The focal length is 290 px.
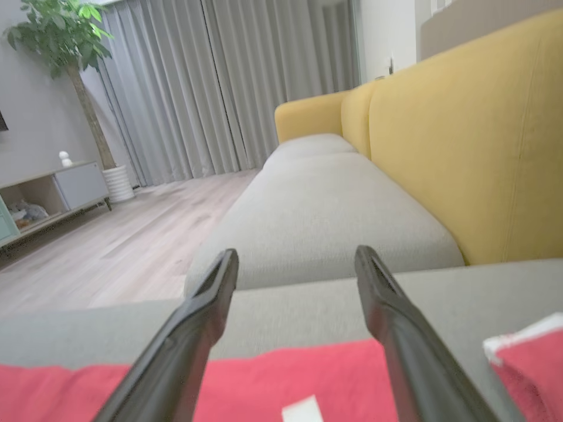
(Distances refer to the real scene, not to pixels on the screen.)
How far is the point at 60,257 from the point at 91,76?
95.61 inches

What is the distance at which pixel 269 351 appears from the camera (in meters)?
0.271

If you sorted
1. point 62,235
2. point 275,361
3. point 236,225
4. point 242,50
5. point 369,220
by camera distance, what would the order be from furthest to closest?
point 242,50, point 62,235, point 236,225, point 369,220, point 275,361

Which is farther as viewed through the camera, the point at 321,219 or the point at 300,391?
the point at 321,219

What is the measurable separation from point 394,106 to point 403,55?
0.976 m

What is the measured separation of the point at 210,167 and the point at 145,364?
12.395ft

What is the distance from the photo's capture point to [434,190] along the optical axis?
2.151ft

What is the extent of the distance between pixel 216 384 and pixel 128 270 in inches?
55.30

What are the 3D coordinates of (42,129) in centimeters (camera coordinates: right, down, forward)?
(-208.5, -70.8, 261.2)

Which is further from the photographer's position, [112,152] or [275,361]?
[112,152]

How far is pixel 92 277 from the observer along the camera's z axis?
1443 mm

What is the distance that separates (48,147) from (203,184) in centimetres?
138.5

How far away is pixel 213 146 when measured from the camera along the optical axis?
3.618 m

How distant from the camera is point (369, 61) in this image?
262.8cm

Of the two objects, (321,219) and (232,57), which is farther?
(232,57)

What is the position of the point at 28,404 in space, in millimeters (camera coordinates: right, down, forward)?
(-216, 164, 232)

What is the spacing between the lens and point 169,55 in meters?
3.355

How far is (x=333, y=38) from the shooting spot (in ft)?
10.460

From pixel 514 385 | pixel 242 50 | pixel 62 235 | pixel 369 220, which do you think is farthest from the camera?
pixel 242 50

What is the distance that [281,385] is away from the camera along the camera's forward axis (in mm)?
215

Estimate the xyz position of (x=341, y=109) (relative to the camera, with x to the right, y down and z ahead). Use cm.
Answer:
(51.5, -87.1, 254.6)

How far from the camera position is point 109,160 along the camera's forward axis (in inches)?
121.17

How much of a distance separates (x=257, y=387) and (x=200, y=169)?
3686mm
